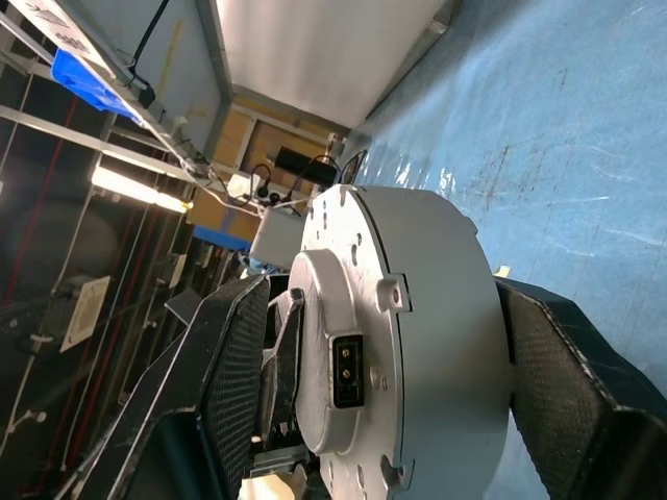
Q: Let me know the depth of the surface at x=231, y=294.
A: Roughly 7.9 cm from the viewpoint.
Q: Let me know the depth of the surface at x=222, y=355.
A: Roughly 6.7 cm from the viewpoint.
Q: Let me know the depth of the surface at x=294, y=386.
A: Roughly 12.4 cm from the viewpoint.
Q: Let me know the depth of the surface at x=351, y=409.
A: Roughly 9.0 cm from the viewpoint.
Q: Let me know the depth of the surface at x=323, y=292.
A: Roughly 9.9 cm from the viewpoint.
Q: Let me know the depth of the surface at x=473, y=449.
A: Roughly 8.0 cm from the viewpoint.
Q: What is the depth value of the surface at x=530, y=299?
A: The camera is 7.8 cm from the surface at x=530, y=299.
